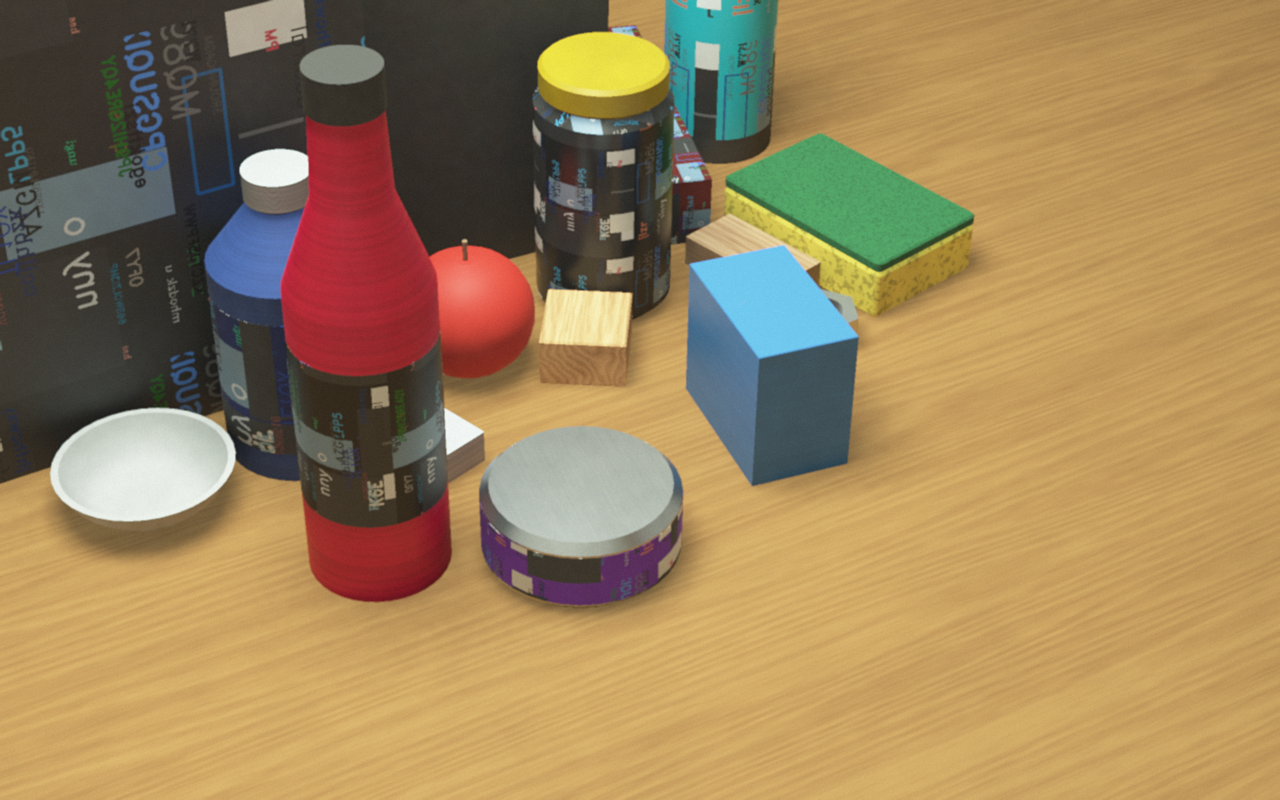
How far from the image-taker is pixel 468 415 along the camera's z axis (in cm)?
98.1

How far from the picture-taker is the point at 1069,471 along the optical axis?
3.129 ft

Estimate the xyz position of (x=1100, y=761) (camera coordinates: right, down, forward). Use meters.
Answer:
(0.175, 0.137, 0.812)

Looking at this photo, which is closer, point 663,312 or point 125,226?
point 125,226

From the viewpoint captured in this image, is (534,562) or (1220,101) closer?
(534,562)

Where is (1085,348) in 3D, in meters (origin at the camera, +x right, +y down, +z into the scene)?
(0.215, -0.025, 1.030)

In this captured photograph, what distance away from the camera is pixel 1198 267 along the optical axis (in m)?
1.089

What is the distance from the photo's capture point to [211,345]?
0.958 m

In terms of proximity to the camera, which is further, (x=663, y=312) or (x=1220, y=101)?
(x=1220, y=101)

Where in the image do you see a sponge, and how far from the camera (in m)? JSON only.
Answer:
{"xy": [854, 221], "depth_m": 1.058}

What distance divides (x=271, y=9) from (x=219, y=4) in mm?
23

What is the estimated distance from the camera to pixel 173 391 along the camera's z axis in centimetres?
96.0

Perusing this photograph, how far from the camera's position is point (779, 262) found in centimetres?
96.0

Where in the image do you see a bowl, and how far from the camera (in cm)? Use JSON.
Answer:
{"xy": [143, 468], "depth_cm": 94.1}

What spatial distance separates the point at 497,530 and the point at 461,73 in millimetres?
254

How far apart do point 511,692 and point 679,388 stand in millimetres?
213

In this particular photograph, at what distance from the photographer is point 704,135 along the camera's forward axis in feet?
3.794

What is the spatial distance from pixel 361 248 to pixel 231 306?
12.6cm

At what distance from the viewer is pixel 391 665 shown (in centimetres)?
84.9
